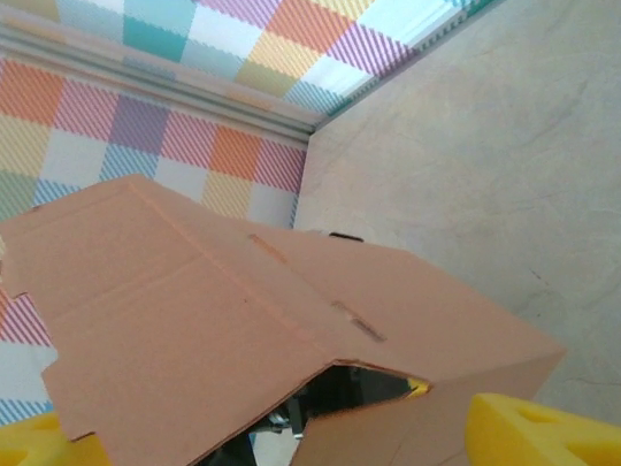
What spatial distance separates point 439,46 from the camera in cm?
51.1

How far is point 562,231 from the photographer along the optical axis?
0.317 m

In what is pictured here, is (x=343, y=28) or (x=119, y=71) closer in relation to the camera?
(x=343, y=28)

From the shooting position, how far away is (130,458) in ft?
0.239

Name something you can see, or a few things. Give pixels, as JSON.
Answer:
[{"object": "creased card", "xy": [213, 328]}]

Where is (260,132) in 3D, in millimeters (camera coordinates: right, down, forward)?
(-95, -189, 860)

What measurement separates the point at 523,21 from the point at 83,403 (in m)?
0.446

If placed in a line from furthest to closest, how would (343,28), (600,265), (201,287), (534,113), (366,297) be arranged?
1. (343,28)
2. (534,113)
3. (600,265)
4. (366,297)
5. (201,287)

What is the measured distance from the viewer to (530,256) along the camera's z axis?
33.6 cm

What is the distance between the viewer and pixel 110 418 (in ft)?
0.254

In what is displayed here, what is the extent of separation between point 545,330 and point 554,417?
0.262 m

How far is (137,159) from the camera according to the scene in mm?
767

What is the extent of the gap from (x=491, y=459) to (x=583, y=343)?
9.63 inches

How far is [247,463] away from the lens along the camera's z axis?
1.084 ft

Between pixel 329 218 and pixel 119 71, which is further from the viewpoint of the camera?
pixel 119 71

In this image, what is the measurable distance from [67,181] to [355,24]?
50.8 centimetres

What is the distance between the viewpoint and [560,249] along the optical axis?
0.315 metres

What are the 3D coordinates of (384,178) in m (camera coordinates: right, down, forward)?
(0.089, -0.065, 0.555)
